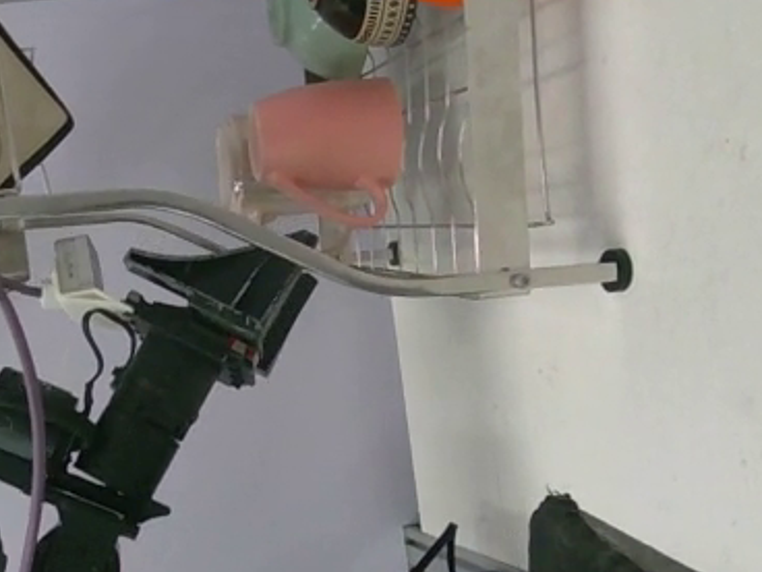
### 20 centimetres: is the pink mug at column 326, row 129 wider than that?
nope

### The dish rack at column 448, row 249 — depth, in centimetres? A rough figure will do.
The dish rack at column 448, row 249 sits about 71 centimetres away.

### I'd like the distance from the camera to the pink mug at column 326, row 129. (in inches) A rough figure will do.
25 inches or so.

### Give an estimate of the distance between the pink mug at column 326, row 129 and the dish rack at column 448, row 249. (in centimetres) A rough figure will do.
Looks like 15 centimetres.

